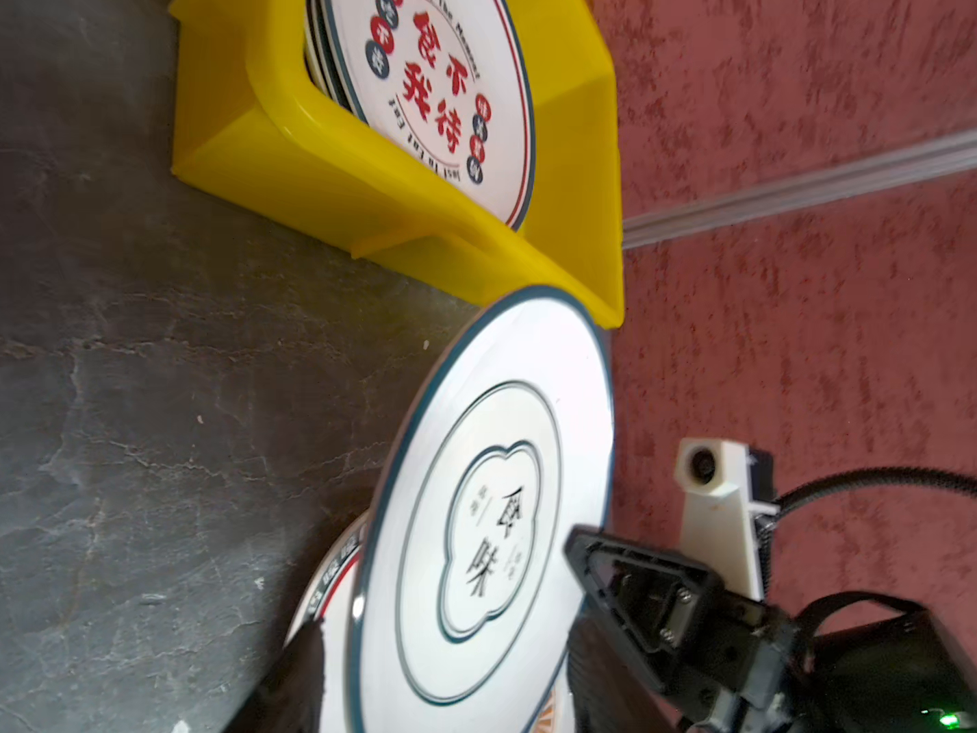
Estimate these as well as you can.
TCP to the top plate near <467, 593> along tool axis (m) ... 0.055
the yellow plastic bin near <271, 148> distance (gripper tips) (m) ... 0.164
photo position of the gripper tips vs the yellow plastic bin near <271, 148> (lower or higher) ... lower
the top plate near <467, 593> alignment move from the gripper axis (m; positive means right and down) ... [0.007, 0.052]
